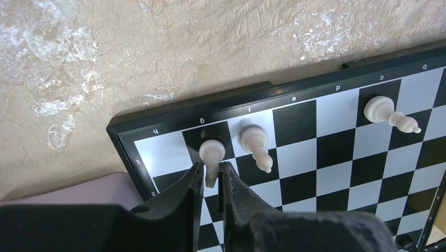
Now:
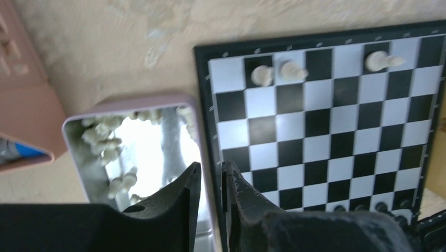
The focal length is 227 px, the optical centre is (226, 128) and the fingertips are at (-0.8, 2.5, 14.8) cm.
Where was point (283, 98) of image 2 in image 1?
[249, 169]
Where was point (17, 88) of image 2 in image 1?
out of view
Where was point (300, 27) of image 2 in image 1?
[266, 69]
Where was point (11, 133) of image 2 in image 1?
out of view
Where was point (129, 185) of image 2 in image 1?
out of view
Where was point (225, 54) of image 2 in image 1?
[154, 130]
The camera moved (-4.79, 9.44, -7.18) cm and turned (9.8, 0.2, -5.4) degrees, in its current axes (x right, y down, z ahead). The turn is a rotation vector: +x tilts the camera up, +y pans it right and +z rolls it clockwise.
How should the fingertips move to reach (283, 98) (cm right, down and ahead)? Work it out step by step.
In image 1: (249, 169)
Lens distortion: small
Without the rotation = (249, 169) rotated by (-9.8, -0.2, 5.4) degrees = (243, 213)
Disparity in y = 213 - 98 = 115 px
Pixels from centre = 213 - 128 = 85 px
Depth = (focal length * move down - pixels from centre * move ahead) / disparity = (227 * 9.44 - 85 * (-7.18)) / 115 = (2142.88 - (-610.3)) / 115 = 2753.18 / 115 = 23.9 cm
Right of the camera = (x - centre x) * depth / focal length = (283 - 226) * 23.9 / 227 = 6.0 cm
Down from the camera = (y - centre y) * depth / focal length = (98 - 128) * 23.9 / 227 = -3.2 cm
Offset = (right, down, depth) - fingertips = (6.0, -3.2, 23.9) - (-0.8, 2.5, 14.8) = (6.8, -5.7, 9.1) cm
Would the fingertips close on that exact spot? no
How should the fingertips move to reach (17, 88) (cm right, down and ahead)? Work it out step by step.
In image 1: out of view, so can't triangulate
Estimated depth: about 18.5 cm
Right of the camera: about -17.3 cm
Down from the camera: about -3.3 cm
Offset = (right, down, depth) - fingertips = (-17.3, -3.3, 18.5) - (-0.8, 2.5, 14.8) = (-16.5, -5.8, 3.7) cm
Would the fingertips close on that exact spot? no
